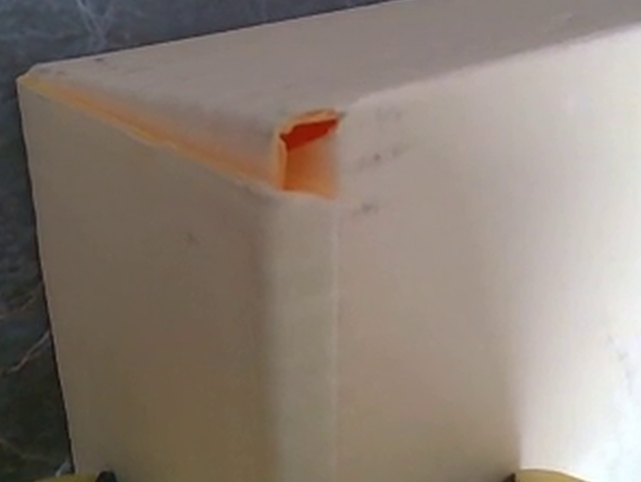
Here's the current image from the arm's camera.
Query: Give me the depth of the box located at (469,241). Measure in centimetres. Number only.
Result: 7.4
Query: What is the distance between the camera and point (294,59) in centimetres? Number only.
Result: 7.7
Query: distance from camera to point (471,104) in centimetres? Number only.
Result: 7.0
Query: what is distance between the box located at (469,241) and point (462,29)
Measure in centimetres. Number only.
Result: 2.6
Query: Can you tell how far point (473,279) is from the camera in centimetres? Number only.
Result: 7.6
